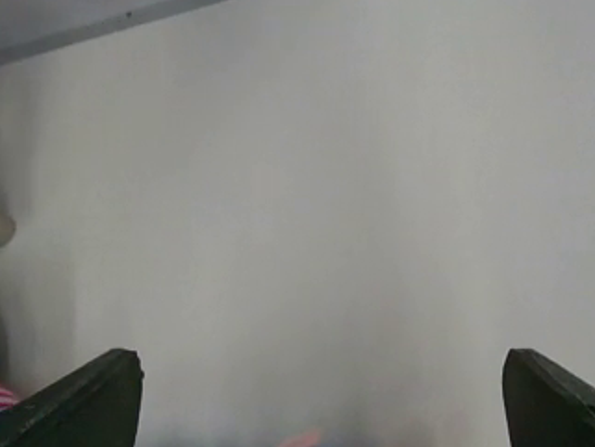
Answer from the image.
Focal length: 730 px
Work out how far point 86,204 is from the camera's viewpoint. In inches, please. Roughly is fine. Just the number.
22
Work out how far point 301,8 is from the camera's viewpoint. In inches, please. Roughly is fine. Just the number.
22
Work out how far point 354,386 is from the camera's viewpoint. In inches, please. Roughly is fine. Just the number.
17
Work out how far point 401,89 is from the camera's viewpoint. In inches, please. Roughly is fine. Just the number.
20
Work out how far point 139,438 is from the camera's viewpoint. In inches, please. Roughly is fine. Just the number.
18
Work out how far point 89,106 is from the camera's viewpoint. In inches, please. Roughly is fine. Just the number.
23
